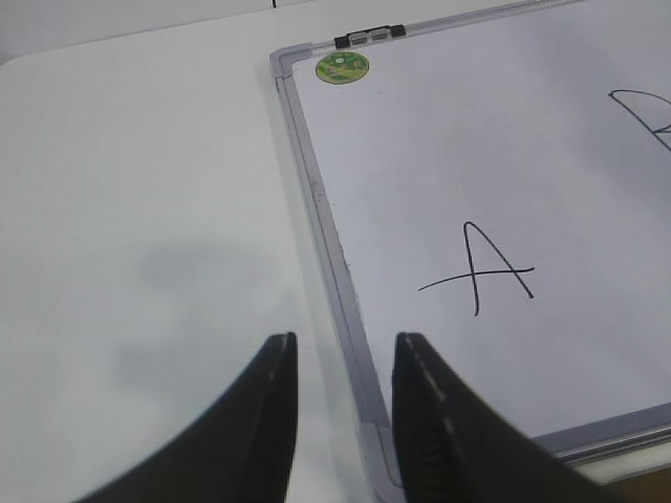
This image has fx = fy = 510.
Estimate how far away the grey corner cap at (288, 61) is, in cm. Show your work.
Physical span: about 4.4 cm
Endpoints: (272, 65), (310, 57)
Span in pixels = sqrt((310 - 272)^2 + (65 - 57)^2) = 39 px
Distance from the camera = focal length * physical span / span in pixels = 510 * 4.4 / 39 = 57.5 cm
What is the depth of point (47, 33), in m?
0.642
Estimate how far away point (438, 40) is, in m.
0.592
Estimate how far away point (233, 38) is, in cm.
63.3
